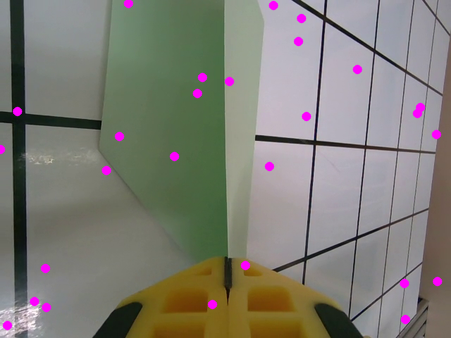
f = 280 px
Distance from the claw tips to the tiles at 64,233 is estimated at 7.2 cm.
